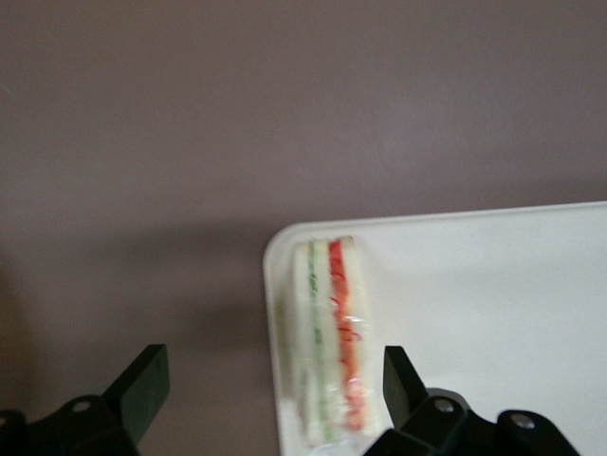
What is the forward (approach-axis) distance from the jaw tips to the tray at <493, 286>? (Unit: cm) About 14.9 centimetres
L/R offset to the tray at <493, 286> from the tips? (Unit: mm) 174 millimetres to the right
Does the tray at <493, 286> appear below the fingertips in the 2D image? No
